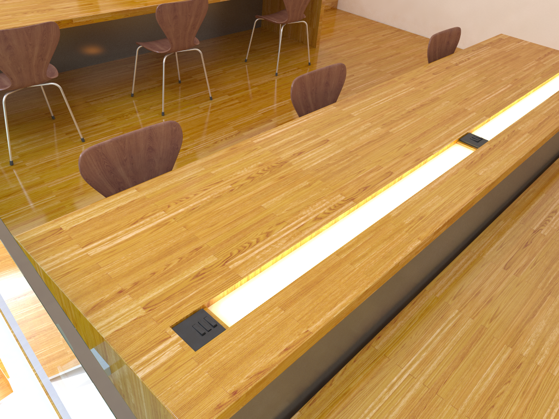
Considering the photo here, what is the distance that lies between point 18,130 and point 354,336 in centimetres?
246

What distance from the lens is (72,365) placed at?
892 millimetres

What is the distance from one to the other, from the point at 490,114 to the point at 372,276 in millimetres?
1286

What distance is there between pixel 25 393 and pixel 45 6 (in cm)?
221

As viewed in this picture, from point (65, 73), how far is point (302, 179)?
2.72 metres

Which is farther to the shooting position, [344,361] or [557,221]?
[557,221]

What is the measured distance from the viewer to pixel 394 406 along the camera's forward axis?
1331 mm

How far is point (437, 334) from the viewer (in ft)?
5.07

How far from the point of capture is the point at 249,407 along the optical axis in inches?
42.0

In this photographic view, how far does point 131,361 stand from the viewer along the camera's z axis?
1.02 meters

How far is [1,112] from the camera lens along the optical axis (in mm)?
3042

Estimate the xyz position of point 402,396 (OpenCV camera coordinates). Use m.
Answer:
(0.34, 0.52, 1.36)

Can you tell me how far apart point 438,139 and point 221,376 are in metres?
1.35

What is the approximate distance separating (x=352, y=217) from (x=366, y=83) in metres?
2.67

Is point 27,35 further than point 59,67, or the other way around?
point 59,67

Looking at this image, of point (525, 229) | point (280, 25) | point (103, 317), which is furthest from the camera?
point (280, 25)

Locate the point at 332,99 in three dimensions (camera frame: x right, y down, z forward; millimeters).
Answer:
(256, -532, 2330)

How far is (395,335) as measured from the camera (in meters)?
1.53

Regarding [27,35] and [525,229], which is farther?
[27,35]

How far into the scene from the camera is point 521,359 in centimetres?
149

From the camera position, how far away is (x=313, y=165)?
1.70m

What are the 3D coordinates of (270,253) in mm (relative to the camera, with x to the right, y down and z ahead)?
(-25, 121, 1318)

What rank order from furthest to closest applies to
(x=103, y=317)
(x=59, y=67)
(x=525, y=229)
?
1. (x=59, y=67)
2. (x=525, y=229)
3. (x=103, y=317)
